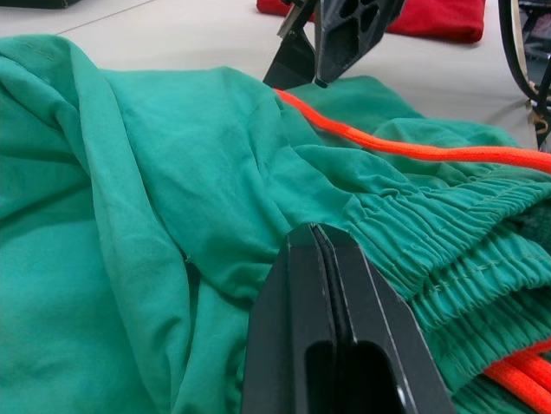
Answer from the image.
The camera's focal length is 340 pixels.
- Find the difference in distance from the camera, the point at (354, 103) versus the point at (43, 267). (in mm)
- 84 millimetres.
- I want to know how far the point at (283, 96) is from the camera. (in mm)
- 168 millimetres.
- need distance the point at (354, 103) to the point at (131, 277)
(in mm)
- 147 millimetres.
- Where along the depth axis is the point at (131, 277), counting from the camera in mm?
- 76 millimetres.
- How far does the point at (423, 134) sit from the point at (283, 96) in mm?
- 68 millimetres.
